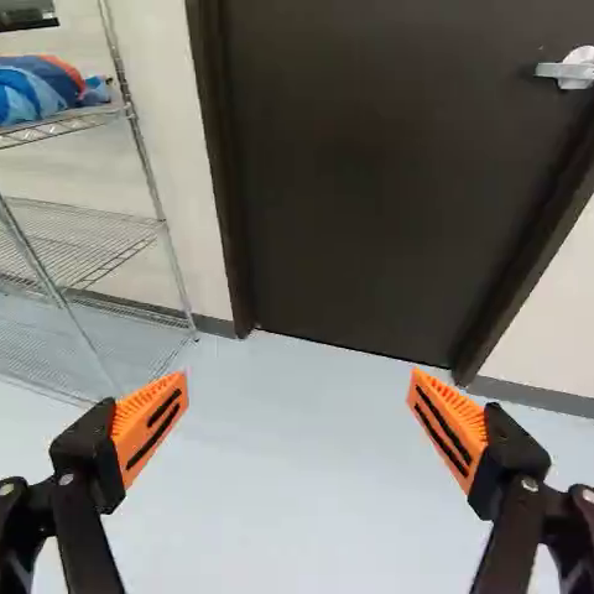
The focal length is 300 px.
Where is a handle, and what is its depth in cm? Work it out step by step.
Pixel: (572, 68)
Endpoints: (565, 56), (580, 90)
Size in pixels = sqrt((580 - 565)**2 + (90 - 56)**2) = 37 px
True size ~ 7.1 cm
Depth = focal length * true size / size in pixels = 300 * 7.1 / 37 = 57.6 cm
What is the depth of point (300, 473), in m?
0.879
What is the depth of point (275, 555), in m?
0.734
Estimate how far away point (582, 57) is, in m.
0.535
